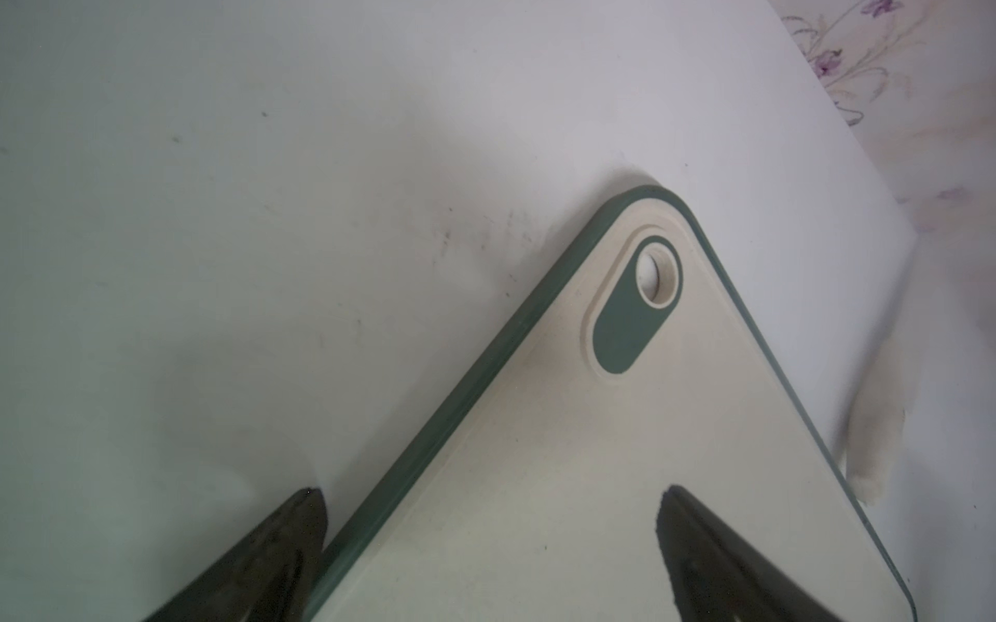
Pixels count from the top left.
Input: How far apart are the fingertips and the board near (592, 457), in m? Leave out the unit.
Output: 0.046
